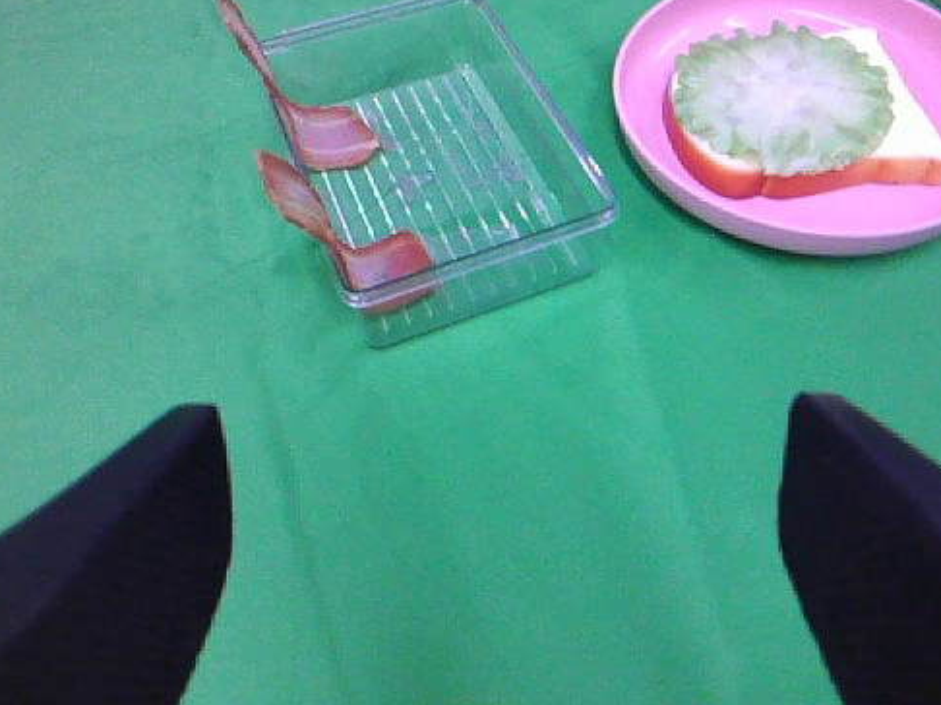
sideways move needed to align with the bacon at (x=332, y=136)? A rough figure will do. Roughly 4in left.
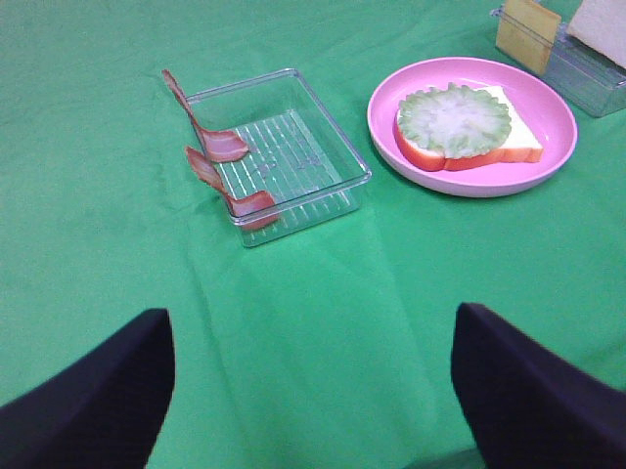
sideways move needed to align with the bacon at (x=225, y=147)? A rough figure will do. Roughly 3in left.
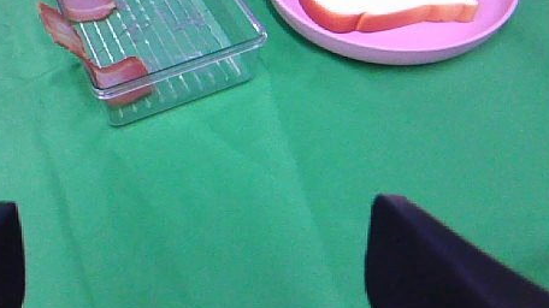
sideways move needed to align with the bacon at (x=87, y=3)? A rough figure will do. Roughly 3in left.
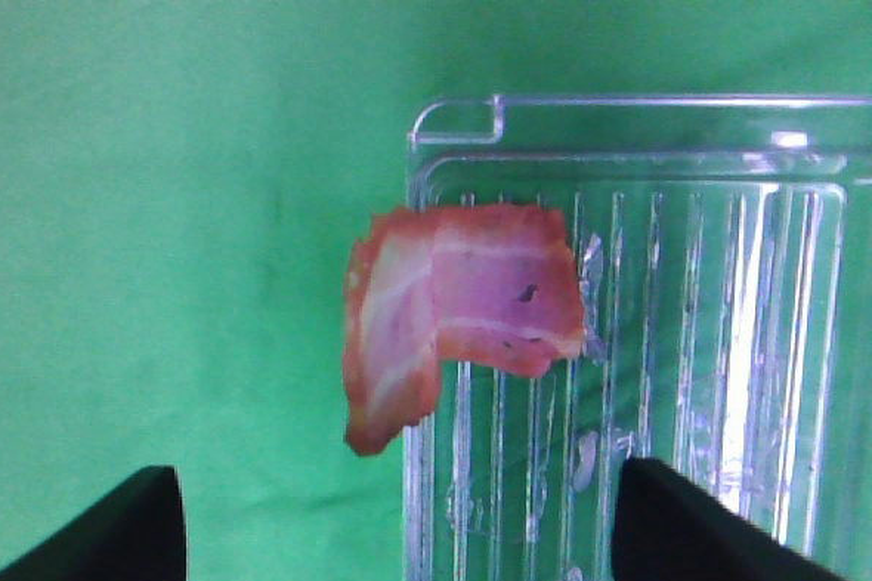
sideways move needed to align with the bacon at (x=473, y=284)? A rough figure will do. Roughly 1in right.
